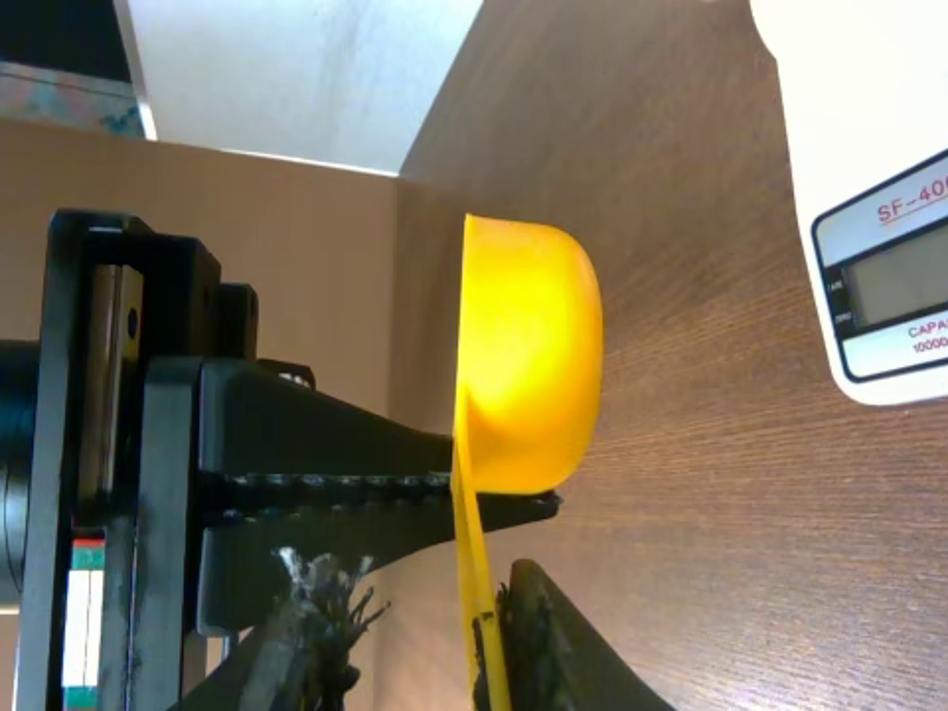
Operator: Where does the scoop at column 530, row 356 sit, left or right, with respect to the gripper?
Robot: Right.
Operator: How far ahead of your fingertips is the scoop at column 530, row 356, counting only the way the gripper faces?
Robot: 26 mm.
Operator: Q: Based on the wrist camera image, which vertical direction must the end effector shift to point directly at the scoop at column 530, row 356?
Robot: Up.
